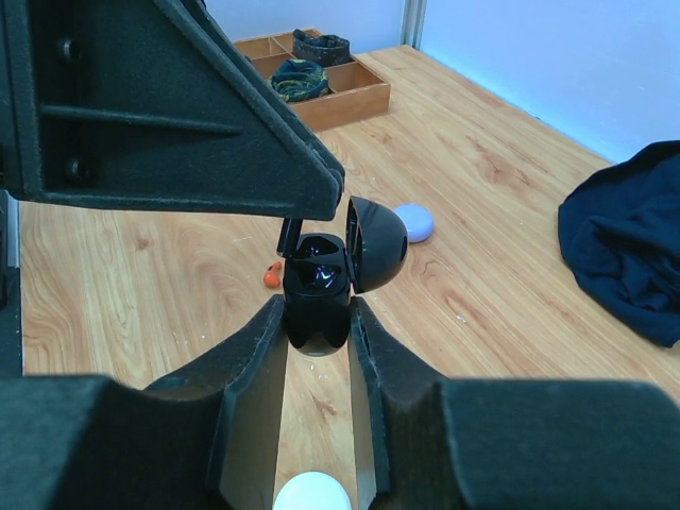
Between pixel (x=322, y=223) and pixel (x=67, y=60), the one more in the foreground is pixel (x=67, y=60).
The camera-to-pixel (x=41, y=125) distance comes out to 4.0 in.
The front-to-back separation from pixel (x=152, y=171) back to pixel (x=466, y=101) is 22.1 in.
